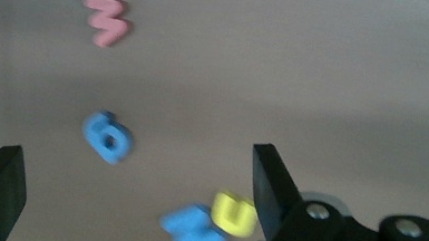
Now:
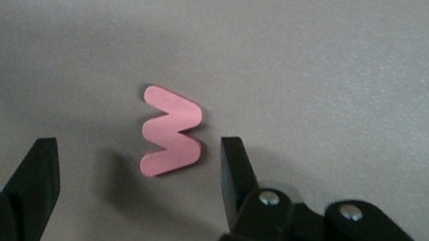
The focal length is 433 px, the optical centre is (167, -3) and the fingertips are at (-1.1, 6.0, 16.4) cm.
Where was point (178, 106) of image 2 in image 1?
[107, 4]
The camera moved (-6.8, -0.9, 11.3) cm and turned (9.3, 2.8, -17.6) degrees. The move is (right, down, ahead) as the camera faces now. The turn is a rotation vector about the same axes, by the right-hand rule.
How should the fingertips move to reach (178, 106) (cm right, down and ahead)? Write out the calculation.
Same point in image 1: (107, 4)
Lens distortion: small
Without the rotation = (107, 4) rotated by (-9.3, -2.8, 17.6) degrees = (75, 52)
Shift in x = 75 - 178 = -103 px
Pixels from centre = 75 - 167 = -92 px
Depth = (focal length · move right - pixels from centre · move ahead) / shift = (433 · (-6.8) - (-92) · 11.3) / (-103) = (-2944.4 - (-1039.6)) / (-103) = -1904.8 / (-103) = 18.5 cm
Right of the camera = (x - centre x) · depth / focal length = (178 - 167) · 18.5 / 433 = 0.5 cm
Down from the camera = (y - centre y) · depth / focal length = (106 - (-3)) · 18.5 / 433 = 4.7 cm
Offset = (right, down, depth) - fingertips = (0.5, 4.7, 18.5) - (-1.1, 6.0, 16.4) = (1.6, -1.3, 2.1) cm
Is that point where the fingertips would close? no
